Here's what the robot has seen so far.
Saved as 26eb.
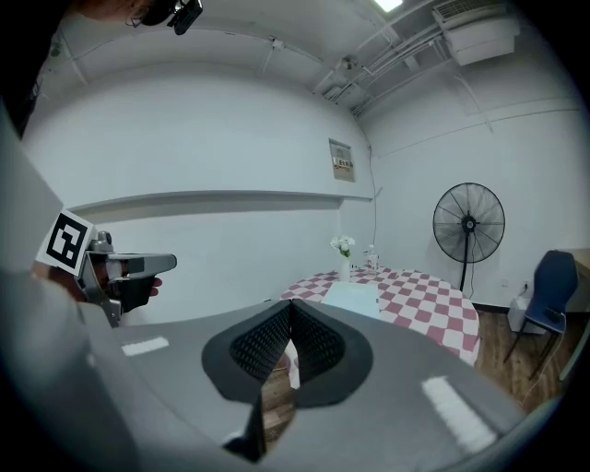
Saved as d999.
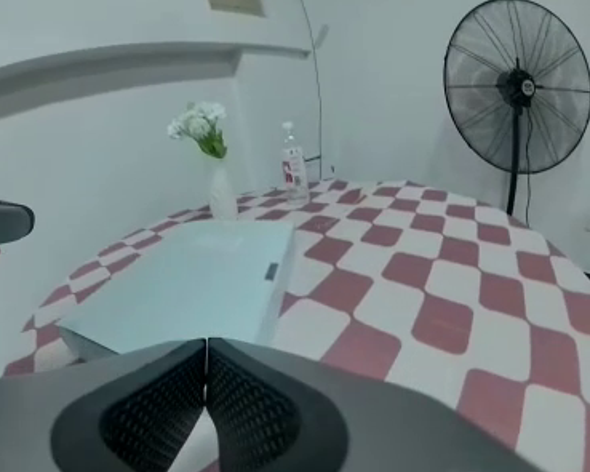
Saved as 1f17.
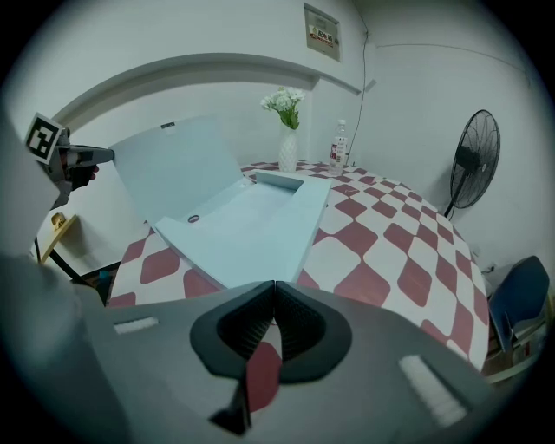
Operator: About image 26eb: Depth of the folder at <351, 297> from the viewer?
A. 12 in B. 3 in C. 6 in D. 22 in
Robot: D
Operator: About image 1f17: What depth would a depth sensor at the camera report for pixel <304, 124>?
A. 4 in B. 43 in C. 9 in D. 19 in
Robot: B
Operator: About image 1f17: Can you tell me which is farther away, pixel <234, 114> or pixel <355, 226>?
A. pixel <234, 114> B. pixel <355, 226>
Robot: A
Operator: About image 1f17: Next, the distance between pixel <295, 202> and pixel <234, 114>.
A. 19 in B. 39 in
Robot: B
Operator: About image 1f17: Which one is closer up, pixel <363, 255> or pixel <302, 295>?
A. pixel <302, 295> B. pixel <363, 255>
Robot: A
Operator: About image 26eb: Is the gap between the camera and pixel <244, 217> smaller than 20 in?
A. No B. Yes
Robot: A
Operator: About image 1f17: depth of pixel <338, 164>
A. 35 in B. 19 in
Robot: B
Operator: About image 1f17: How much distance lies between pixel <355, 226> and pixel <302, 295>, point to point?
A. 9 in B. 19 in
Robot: A
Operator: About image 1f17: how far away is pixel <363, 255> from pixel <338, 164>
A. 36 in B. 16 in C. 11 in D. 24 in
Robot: B
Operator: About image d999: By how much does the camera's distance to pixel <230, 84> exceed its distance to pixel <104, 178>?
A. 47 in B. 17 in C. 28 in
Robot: B
